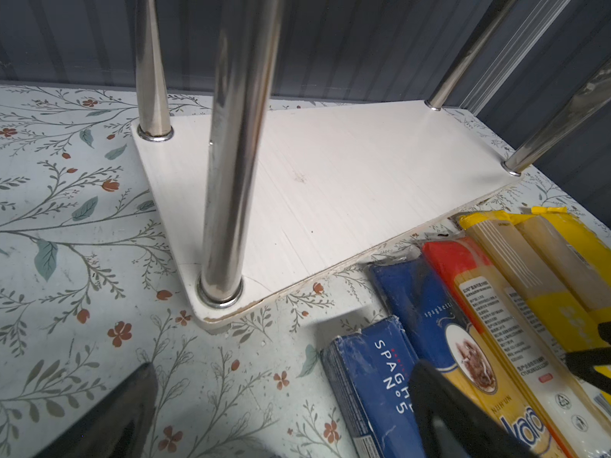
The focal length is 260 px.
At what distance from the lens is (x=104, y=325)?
184mm

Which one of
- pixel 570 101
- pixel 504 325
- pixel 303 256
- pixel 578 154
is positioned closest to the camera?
pixel 303 256

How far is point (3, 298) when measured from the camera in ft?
0.564

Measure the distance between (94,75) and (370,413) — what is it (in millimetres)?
523

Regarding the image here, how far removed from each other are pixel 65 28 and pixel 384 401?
530 mm

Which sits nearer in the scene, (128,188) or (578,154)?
(128,188)

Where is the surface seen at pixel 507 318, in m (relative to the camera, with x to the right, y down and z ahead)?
(0.209, 0.088, 0.289)

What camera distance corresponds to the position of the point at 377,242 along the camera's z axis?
237mm

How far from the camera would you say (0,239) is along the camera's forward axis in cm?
19.2

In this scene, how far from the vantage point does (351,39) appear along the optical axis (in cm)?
49.2

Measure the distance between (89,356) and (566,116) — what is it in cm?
56.4

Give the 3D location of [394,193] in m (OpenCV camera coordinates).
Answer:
(0.094, -0.036, 0.289)

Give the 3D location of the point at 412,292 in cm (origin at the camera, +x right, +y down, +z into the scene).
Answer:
(10.5, 6.0, 26.8)

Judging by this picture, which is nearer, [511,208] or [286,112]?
[286,112]

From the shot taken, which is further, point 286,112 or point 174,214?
point 286,112

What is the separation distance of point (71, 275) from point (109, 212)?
0.066 m

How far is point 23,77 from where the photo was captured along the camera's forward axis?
1.065 ft

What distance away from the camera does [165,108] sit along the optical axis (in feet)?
0.691

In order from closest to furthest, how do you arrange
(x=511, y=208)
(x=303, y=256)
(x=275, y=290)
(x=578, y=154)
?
(x=275, y=290)
(x=303, y=256)
(x=511, y=208)
(x=578, y=154)

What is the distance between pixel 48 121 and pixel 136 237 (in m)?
0.192

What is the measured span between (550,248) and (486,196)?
0.433 feet

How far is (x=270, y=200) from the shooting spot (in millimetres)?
224

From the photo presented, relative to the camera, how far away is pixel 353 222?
24.2 centimetres
